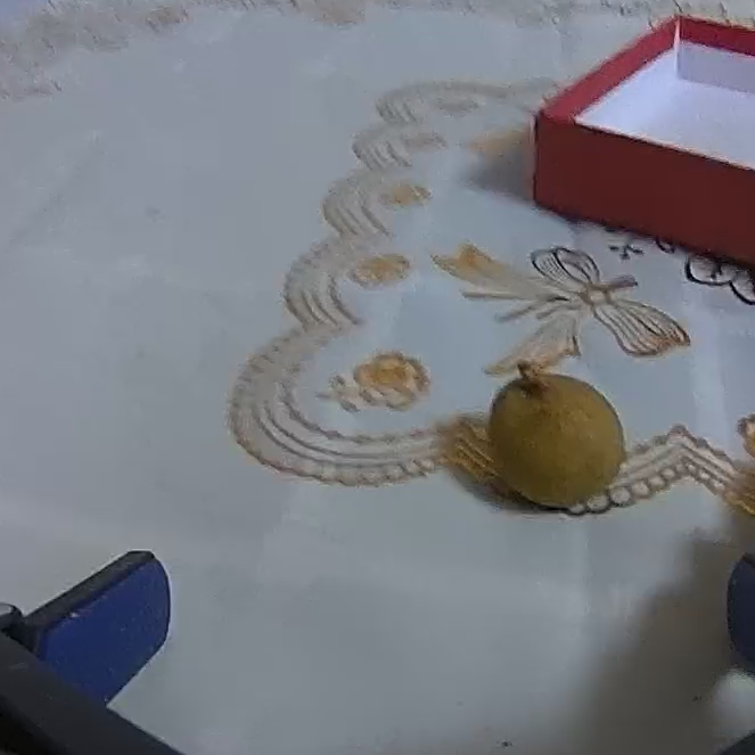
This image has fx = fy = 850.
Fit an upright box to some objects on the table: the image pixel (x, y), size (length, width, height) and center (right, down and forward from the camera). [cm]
- green fruit: [555, 441], [2.7, 1.9, 2.3], [3.7, 1.5, 17.4] cm

